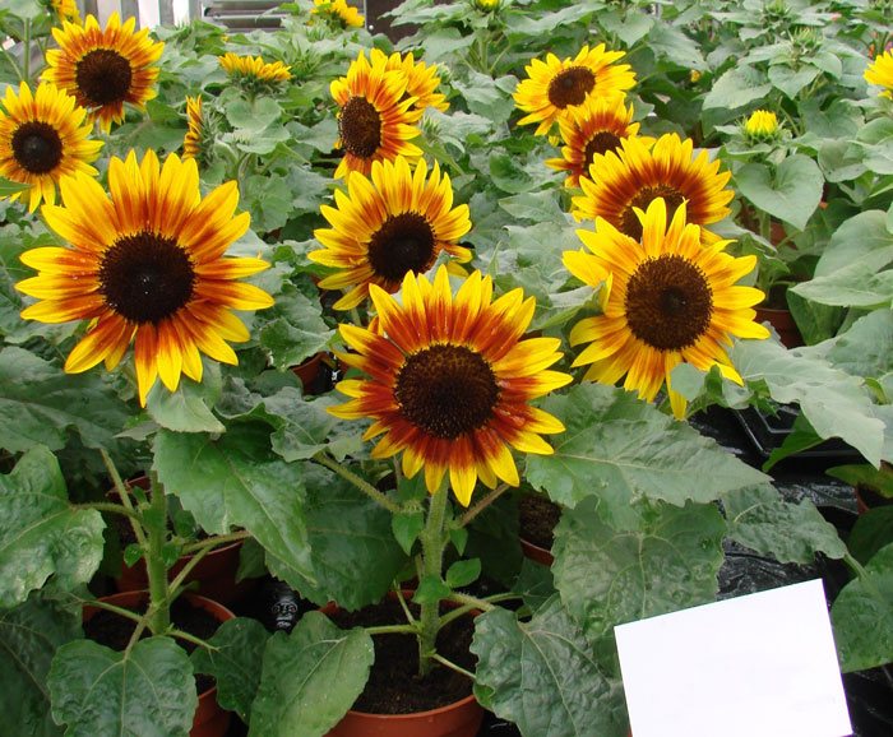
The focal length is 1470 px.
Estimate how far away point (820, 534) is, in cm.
110.5
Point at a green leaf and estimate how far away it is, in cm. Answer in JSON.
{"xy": [629, 455], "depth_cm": 98.5}
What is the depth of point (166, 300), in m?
0.95
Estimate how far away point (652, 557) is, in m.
1.01
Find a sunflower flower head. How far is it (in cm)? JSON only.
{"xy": [144, 270], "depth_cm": 95.3}
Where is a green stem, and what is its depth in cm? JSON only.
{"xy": [431, 573], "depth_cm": 107.3}
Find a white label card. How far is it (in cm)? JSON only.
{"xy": [736, 670], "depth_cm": 91.1}
